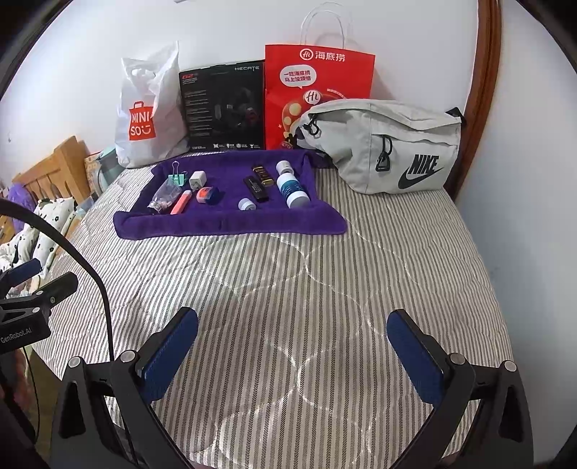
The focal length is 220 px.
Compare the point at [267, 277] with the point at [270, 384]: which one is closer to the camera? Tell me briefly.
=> The point at [270, 384] is closest.
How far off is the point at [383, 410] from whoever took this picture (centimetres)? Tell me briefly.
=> Its depth is about 17.6cm.
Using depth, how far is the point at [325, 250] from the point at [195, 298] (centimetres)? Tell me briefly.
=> About 19.1cm, straight-line.
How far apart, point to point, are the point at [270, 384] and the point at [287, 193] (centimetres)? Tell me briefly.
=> approx 27.7cm
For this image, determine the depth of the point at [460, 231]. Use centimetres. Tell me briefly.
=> Close to 36.3cm.
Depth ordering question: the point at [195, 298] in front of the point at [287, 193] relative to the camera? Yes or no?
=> Yes.
